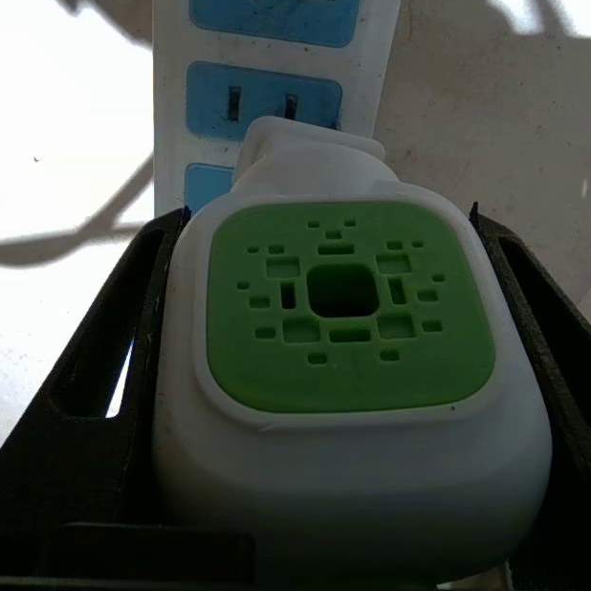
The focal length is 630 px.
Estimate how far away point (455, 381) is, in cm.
7.3
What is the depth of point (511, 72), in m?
0.18
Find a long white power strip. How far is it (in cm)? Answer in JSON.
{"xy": [274, 28], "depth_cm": 14.0}
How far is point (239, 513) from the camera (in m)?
0.07
